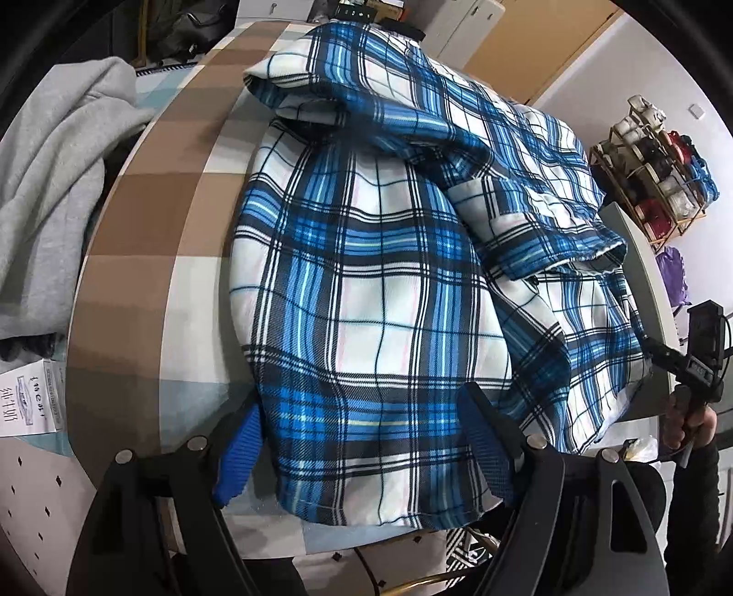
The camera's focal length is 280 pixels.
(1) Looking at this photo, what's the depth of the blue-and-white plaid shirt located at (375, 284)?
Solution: Around 120 mm
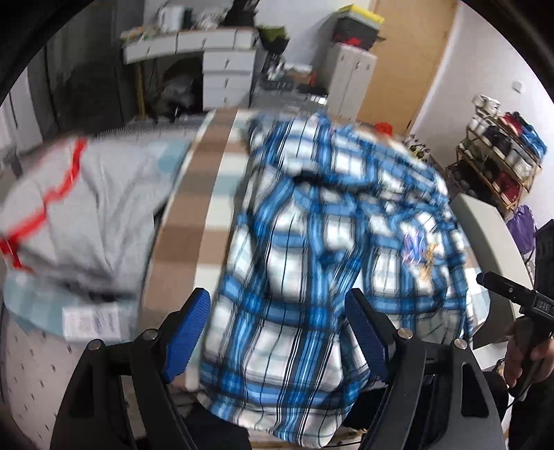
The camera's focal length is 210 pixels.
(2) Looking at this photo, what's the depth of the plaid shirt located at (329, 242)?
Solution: Around 277 mm
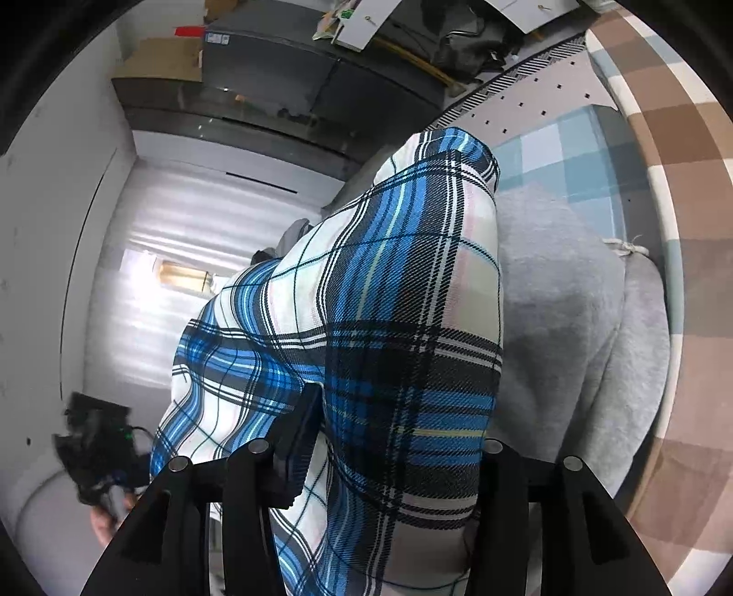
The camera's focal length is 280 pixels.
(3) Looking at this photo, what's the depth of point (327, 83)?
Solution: Around 1097 mm
